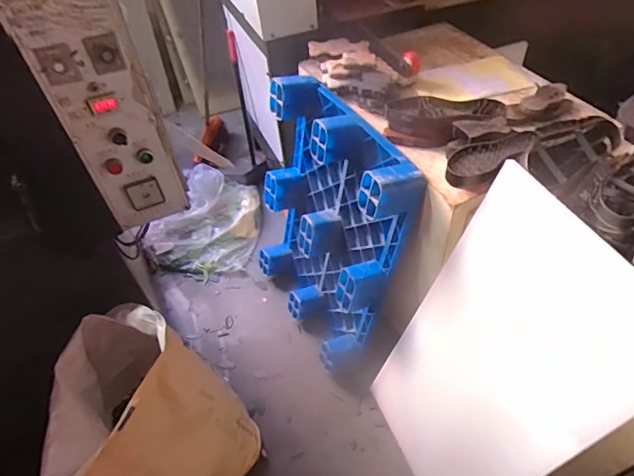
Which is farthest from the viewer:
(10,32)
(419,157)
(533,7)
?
(533,7)

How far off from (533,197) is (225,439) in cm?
97.8

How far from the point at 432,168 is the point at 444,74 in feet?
1.51

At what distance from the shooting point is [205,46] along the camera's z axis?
2172 millimetres

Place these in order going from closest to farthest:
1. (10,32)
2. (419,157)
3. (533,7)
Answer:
(10,32) < (419,157) < (533,7)

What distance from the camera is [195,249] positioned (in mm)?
1995

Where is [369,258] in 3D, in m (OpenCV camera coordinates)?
(0.166, 0.068, 1.368)

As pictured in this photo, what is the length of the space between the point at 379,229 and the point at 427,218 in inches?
6.61

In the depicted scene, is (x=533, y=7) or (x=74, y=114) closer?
(x=74, y=114)

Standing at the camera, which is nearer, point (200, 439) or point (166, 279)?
point (200, 439)

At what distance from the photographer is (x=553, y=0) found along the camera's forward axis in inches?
72.41

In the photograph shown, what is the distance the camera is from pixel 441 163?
3.617ft

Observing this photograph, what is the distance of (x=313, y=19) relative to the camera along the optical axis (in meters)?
1.58

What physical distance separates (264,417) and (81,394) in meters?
0.58

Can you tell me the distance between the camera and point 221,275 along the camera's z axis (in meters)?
1.92

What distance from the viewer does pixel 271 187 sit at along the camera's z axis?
1.59 m

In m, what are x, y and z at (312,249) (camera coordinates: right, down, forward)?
(-0.011, 0.046, 1.485)

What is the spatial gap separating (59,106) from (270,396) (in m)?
1.07

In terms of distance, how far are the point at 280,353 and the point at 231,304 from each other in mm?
324

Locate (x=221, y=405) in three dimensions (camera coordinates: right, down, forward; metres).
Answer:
(-0.248, 0.447, 1.161)

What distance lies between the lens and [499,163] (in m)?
1.00

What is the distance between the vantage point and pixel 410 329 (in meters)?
1.27

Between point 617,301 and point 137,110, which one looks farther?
point 137,110
